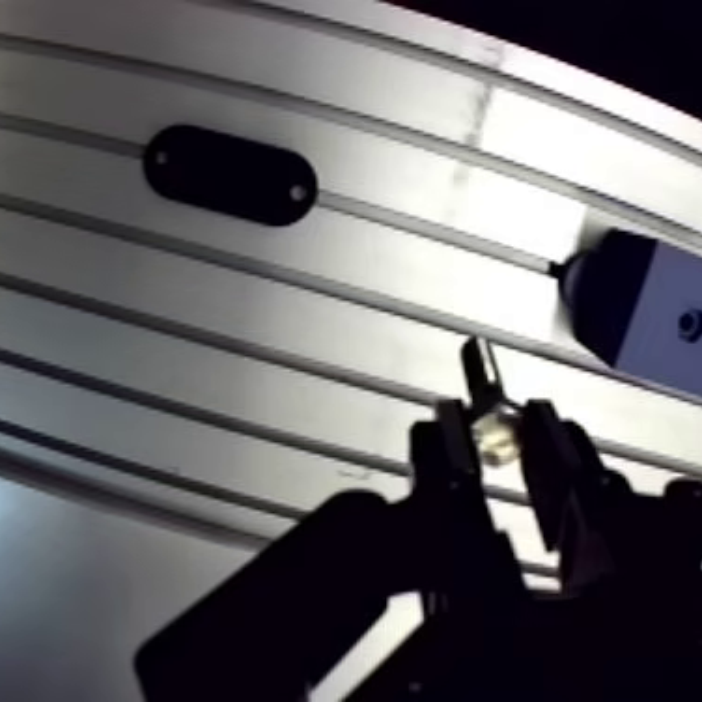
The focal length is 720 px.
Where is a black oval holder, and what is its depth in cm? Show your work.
Position in the image: (217, 172)
Opposite edges: (220, 212), (239, 138)
Apparent size = √((239 - 220)² + (212 - 138)²) = 76 px
True size ≈ 4.4 cm
Depth = focal length · true size / apparent size = 720 · 4.4 / 76 = 41.7 cm
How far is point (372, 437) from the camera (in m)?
0.450
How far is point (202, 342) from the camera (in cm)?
43.4
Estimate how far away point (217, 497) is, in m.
0.460
